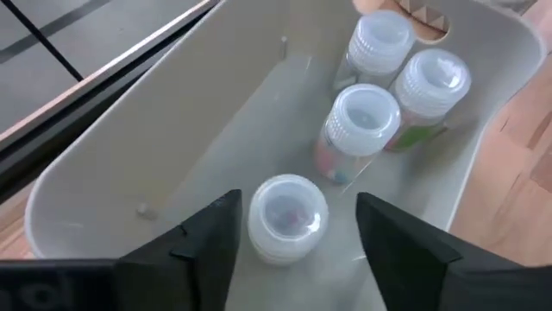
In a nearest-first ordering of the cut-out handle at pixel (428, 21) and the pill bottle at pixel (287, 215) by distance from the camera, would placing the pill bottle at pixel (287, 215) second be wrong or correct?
Wrong
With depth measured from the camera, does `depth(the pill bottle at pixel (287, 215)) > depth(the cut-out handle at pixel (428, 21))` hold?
No
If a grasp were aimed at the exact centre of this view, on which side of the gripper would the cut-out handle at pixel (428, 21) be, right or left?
Right
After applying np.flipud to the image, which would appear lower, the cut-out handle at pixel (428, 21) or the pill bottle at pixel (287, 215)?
The cut-out handle
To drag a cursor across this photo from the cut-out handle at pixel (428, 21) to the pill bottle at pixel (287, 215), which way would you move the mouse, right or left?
Left
